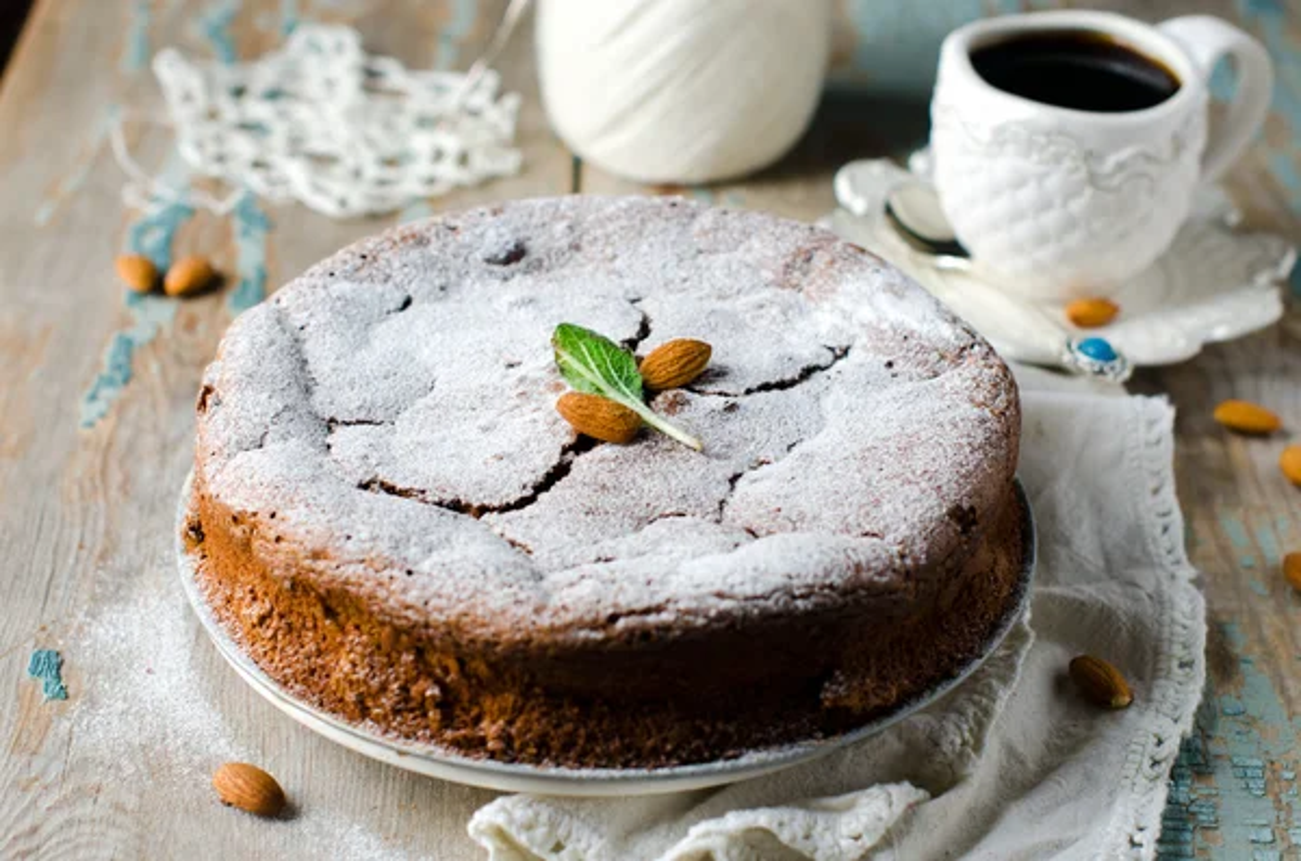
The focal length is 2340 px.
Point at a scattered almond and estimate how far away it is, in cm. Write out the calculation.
Pixel: (599, 417)
Edge pixels: (556, 402), (636, 430)
Size in the image = √((636 − 556)² + (430 − 402)²) = 85 px
Physical size ≈ 2.3 cm
Distance from the camera = focal length × physical size ÷ size in the image = 2340 × 2.3 ÷ 85 = 63.3 cm
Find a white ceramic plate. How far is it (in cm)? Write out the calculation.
Pixel: (540, 773)
Edge pixels: (222, 656), (976, 669)
Size in the image = √((976 − 222)² + (669 − 656)²) = 754 px
Physical size ≈ 18.9 cm
Distance from the camera = focal length × physical size ÷ size in the image = 2340 × 18.9 ÷ 754 = 58.7 cm
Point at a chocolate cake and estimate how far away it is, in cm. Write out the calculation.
Pixel: (575, 536)
Edge pixels: (198, 484), (1011, 491)
Size in the image = √((1011 − 198)² + (491 − 484)²) = 813 px
Physical size ≈ 21.6 cm
Distance from the camera = focal length × physical size ÷ size in the image = 2340 × 21.6 ÷ 813 = 62.2 cm
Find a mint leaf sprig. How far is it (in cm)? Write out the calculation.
Pixel: (608, 374)
Edge pixels: (556, 330), (699, 450)
Size in the image = √((699 − 556)² + (450 − 330)²) = 187 px
Physical size ≈ 5.2 cm
Distance from the camera = focal length × physical size ÷ size in the image = 2340 × 5.2 ÷ 187 = 65.1 cm
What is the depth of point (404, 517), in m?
0.606
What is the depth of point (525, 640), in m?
0.579
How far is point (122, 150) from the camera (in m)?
0.925
